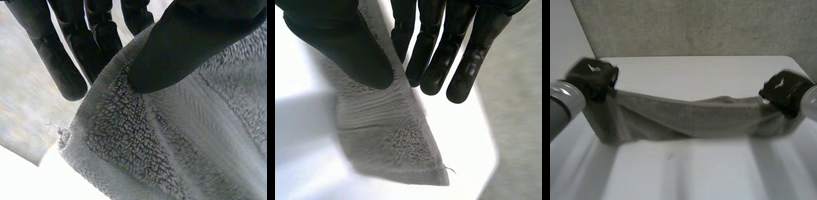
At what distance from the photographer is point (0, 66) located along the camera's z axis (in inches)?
23.24

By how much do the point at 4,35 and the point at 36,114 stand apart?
273 mm

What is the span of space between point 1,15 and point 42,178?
0.514 m

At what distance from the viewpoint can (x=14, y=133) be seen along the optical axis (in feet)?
2.171

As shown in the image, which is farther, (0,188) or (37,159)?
(37,159)

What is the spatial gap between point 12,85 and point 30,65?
8.7cm

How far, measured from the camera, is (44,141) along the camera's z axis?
711mm

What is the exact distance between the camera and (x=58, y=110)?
70.4cm

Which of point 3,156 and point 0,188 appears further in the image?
point 3,156

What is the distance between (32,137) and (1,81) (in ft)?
0.725

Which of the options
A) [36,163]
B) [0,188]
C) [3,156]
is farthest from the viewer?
[36,163]

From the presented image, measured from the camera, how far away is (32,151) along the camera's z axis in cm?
70.4

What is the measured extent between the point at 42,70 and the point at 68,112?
0.175 metres

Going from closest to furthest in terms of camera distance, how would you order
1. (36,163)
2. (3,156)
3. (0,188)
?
(0,188) → (3,156) → (36,163)

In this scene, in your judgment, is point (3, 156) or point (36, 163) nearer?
point (3, 156)

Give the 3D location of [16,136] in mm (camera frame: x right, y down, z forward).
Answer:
(-406, 128, 667)

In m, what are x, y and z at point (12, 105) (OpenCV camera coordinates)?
(-0.400, 0.017, 0.634)

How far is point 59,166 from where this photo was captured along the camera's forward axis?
0.608m

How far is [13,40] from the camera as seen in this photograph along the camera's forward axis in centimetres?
58.6

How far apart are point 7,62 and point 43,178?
0.385 m

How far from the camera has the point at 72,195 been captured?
0.490 metres

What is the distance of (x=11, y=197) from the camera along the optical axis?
50.0cm

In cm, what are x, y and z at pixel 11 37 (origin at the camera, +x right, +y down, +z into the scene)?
(-37.3, -19.0, 58.1)
